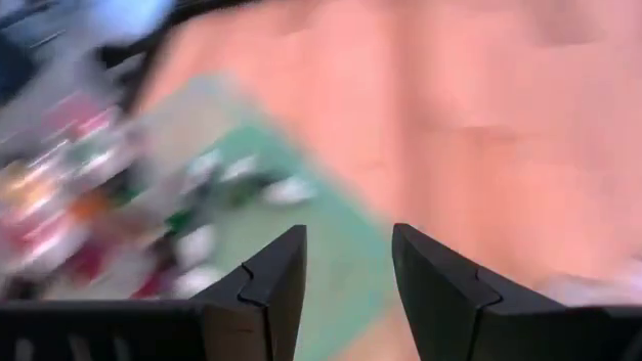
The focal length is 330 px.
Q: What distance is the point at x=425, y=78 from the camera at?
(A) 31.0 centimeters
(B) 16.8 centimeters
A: (A) 31.0 centimeters
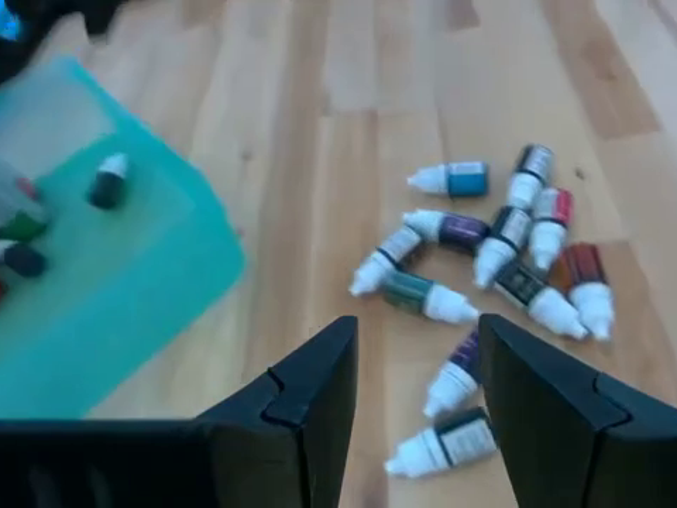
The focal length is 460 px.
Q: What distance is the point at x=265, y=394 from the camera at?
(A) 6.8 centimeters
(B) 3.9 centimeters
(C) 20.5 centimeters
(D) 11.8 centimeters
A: (A) 6.8 centimeters
